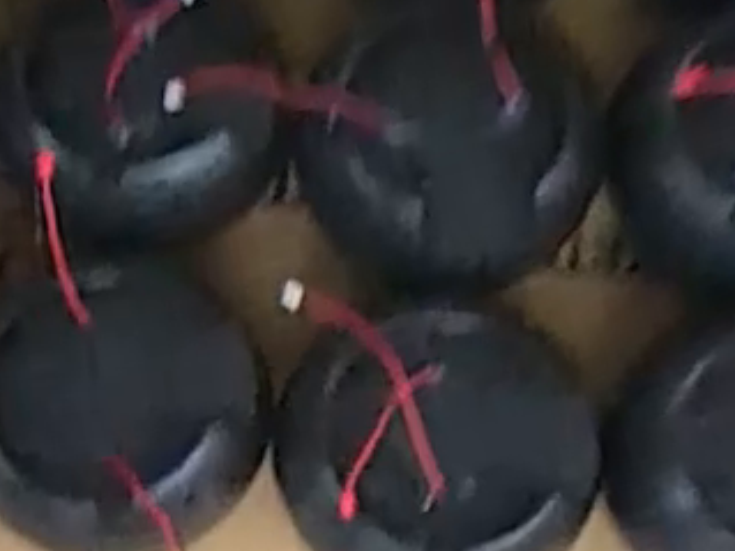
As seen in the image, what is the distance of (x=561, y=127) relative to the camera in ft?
2.002

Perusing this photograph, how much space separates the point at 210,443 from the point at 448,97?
0.177 metres

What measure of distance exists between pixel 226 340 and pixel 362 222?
81 mm

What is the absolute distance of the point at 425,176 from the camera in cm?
60.4

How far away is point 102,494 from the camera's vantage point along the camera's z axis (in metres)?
0.558

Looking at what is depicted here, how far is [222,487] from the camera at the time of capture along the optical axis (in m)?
0.594

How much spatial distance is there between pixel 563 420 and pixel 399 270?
95 millimetres

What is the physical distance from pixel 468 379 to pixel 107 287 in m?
0.156

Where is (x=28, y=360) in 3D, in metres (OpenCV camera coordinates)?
(-0.138, 0.035, 0.580)

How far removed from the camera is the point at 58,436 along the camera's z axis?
1.821 ft

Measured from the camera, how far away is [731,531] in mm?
603

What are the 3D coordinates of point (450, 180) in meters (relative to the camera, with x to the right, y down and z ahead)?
(0.035, -0.040, 0.618)

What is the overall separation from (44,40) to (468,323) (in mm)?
223

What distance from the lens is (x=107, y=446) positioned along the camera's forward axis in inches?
21.98

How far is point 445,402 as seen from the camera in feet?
1.939

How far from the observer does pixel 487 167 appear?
0.617 meters

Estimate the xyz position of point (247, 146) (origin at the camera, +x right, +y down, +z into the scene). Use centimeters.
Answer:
(-5.1, -5.4, 60.9)

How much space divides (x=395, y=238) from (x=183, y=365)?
110 millimetres
